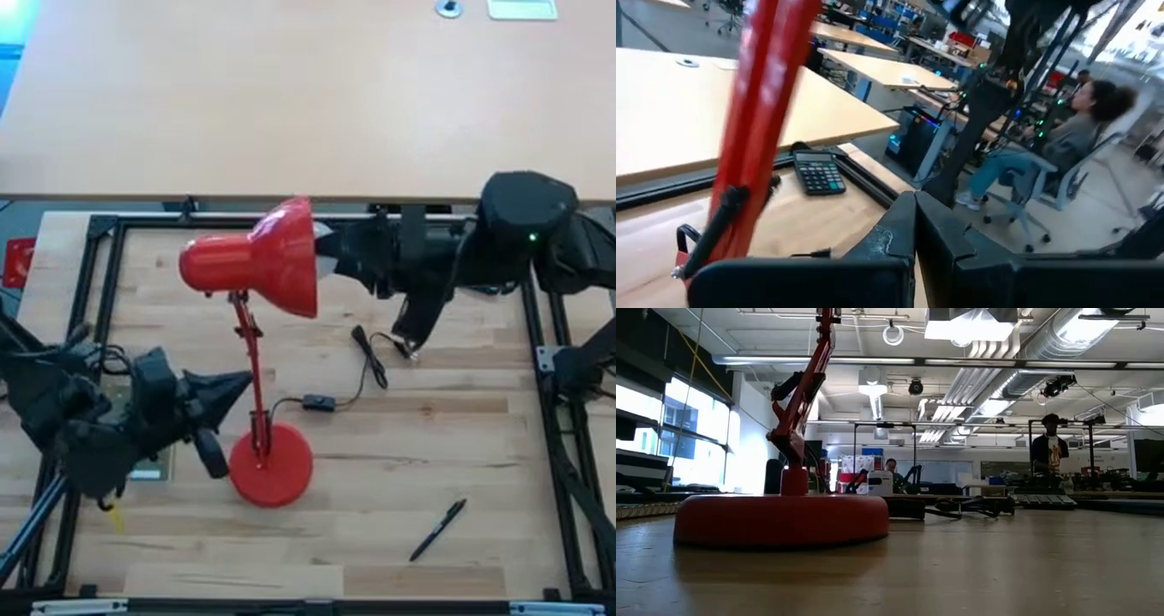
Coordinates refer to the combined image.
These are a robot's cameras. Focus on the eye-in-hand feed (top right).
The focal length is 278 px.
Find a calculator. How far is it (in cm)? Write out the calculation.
Position in the image: (817, 174)
Opposite edges: (796, 172), (838, 172)
Size in the image = 838 - 796 = 42 px
True size ≈ 12.0 cm
Distance from the camera = focal length * true size / size in the image = 278 * 12.0 / 42 = 79.4 cm
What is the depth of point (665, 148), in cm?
64.0
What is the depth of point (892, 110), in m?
3.546
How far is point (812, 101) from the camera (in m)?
1.265
